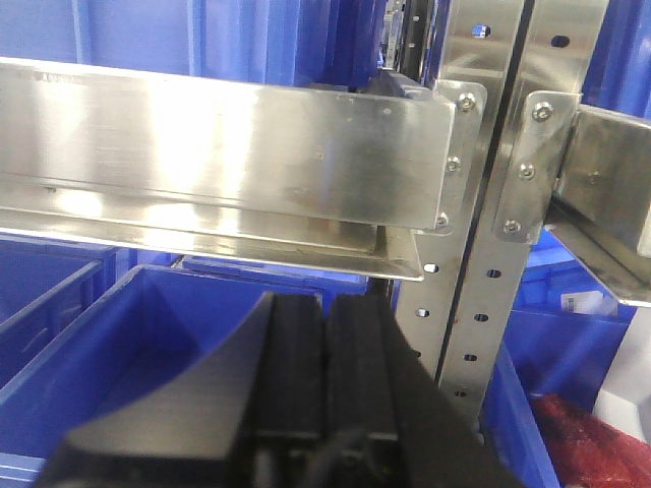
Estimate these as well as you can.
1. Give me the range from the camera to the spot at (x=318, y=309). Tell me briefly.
Depth: 0.116 m.
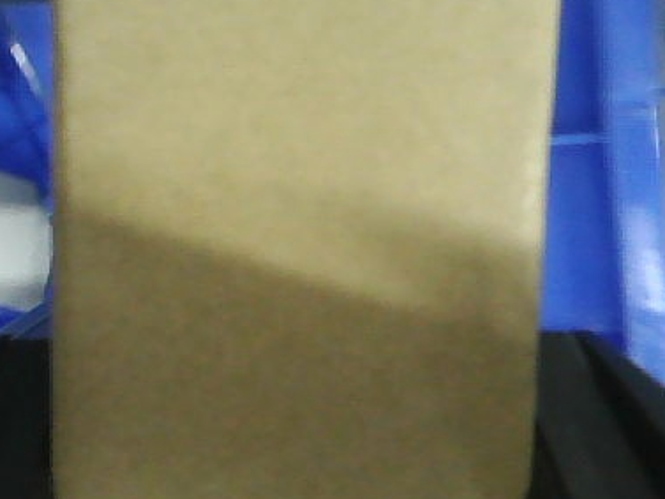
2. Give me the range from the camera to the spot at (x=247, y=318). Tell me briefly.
Depth: 0.090 m.
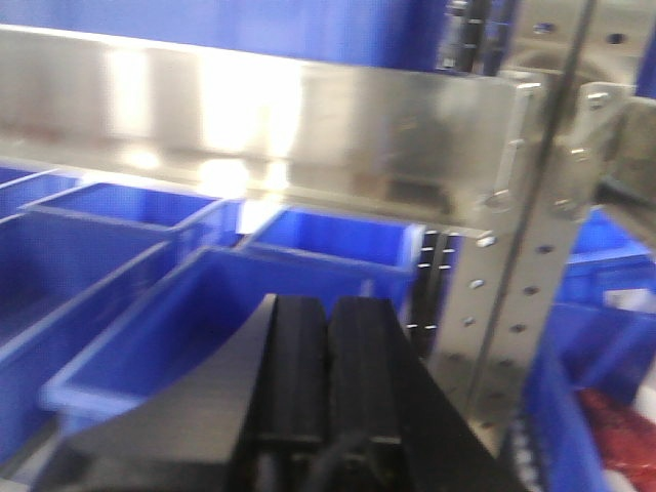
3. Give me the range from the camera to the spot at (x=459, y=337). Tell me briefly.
Depth: 0.552 m.
